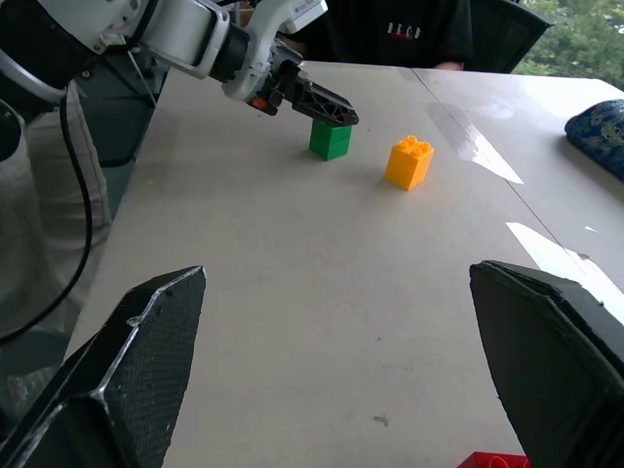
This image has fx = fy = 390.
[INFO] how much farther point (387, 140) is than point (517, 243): 4.2 inches
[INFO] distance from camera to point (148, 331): 2.7 inches
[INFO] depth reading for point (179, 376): 3.2 inches
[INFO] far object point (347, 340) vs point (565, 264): point (565, 264)
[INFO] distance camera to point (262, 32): 11.9 inches
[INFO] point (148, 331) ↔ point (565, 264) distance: 14.1 inches
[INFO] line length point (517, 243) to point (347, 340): 7.7 inches
